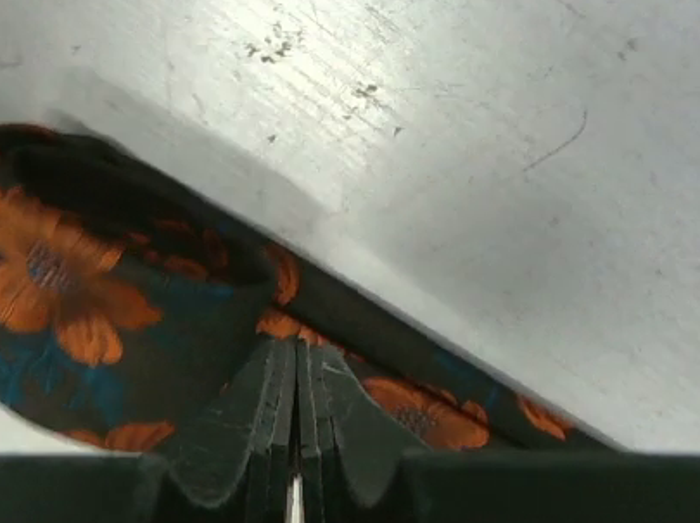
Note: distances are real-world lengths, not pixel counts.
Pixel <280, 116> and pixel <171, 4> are 3.9 centimeters apart.
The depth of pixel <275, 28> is 16.3 centimeters.
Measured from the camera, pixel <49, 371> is 16.3 centimeters away.
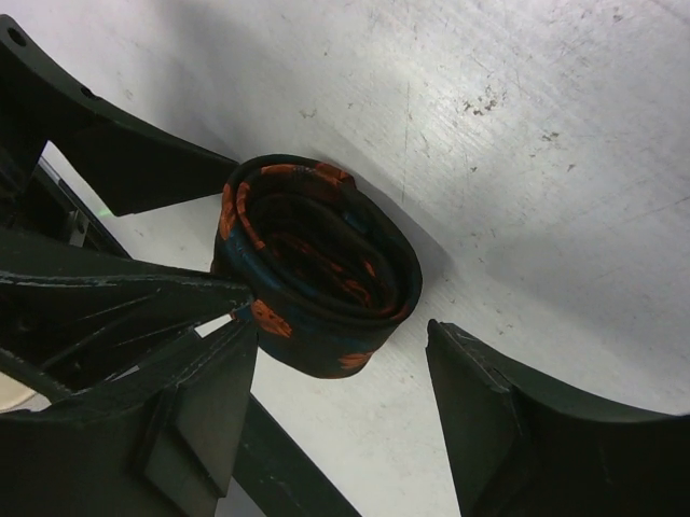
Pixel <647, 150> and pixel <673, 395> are 8.9 centimeters apart.
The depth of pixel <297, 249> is 19.2 centimeters.
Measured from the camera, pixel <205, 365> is 9.7 centimeters away.
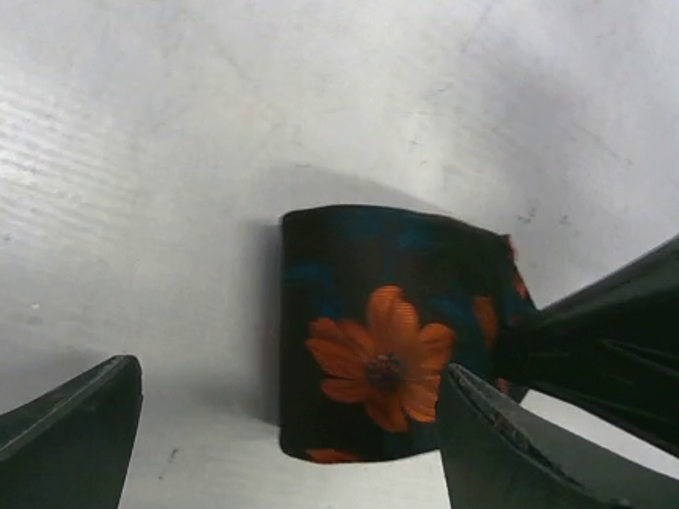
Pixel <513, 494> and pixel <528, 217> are 20.1 centimeters apart.
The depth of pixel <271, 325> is 20.3 centimeters.
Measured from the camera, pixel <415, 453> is 17.2 centimeters away.
